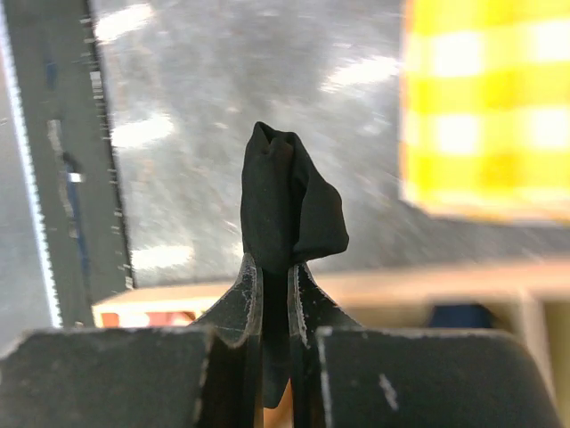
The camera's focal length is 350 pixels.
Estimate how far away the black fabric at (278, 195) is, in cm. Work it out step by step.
Real size: about 3.4 cm
Edge pixels: (241, 203), (331, 185)
Size in pixels = sqrt((331 - 241)^2 + (203 - 185)^2) = 92 px
Depth = focal length * real size / size in pixels = 350 * 3.4 / 92 = 12.9 cm
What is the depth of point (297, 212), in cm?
12.9
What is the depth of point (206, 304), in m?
0.262
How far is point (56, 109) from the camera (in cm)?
36.0
